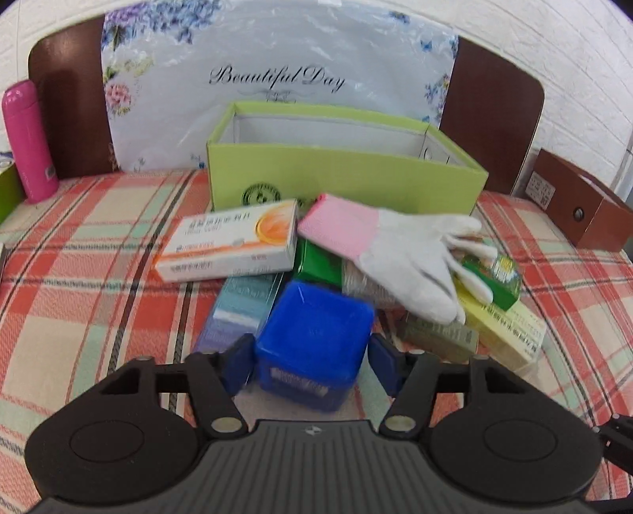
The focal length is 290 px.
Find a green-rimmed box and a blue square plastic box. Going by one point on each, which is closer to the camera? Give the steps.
Green-rimmed box: at (269, 150), depth ~ 22.9 cm
Blue square plastic box: at (311, 345), depth ~ 13.8 cm
Compare the depths: 13.8 < 22.9
Closer to the camera: blue square plastic box
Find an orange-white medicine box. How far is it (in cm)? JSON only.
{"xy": [247, 240], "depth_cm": 20.7}
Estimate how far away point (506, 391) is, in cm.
7.1
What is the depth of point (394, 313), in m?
0.230
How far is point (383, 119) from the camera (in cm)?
36.0
